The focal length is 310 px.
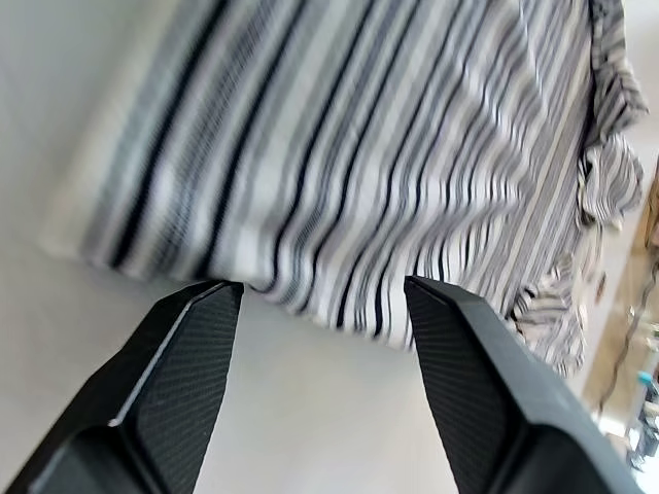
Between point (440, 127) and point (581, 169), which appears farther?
point (581, 169)

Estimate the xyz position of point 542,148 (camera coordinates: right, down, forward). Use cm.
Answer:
(14.0, -7.6, 20.4)

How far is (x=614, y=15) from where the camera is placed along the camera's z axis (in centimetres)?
21.9

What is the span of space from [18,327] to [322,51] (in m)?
0.106

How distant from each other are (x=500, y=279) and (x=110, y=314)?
8.61 inches

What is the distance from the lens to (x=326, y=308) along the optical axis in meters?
0.121

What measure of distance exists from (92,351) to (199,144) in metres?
0.062

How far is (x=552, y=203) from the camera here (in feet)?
0.782

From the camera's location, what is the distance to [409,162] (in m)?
0.123

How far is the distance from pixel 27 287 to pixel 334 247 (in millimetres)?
83

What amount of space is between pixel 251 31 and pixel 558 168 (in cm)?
24.6

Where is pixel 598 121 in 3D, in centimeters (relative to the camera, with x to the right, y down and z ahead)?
(22.2, -11.7, 25.3)

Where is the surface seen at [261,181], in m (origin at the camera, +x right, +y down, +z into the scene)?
(-0.019, -0.024, 0.088)

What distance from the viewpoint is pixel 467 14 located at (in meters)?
0.125

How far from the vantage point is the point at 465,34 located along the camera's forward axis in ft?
0.407

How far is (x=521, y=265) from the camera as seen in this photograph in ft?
0.750

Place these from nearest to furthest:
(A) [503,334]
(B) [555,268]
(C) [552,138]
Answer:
(A) [503,334], (C) [552,138], (B) [555,268]

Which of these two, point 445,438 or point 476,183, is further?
point 476,183

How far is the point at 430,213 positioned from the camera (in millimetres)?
138

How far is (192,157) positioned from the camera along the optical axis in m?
0.076

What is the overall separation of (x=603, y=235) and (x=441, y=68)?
0.334m

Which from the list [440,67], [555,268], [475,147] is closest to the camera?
[440,67]

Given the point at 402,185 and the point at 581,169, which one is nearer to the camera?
the point at 402,185
